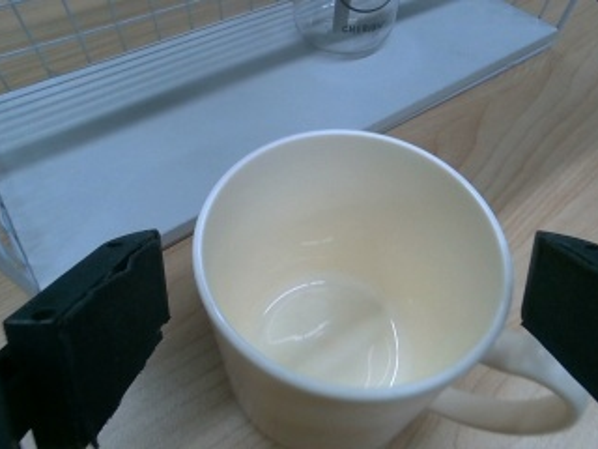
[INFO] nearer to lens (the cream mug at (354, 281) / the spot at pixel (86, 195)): The cream mug at (354, 281)
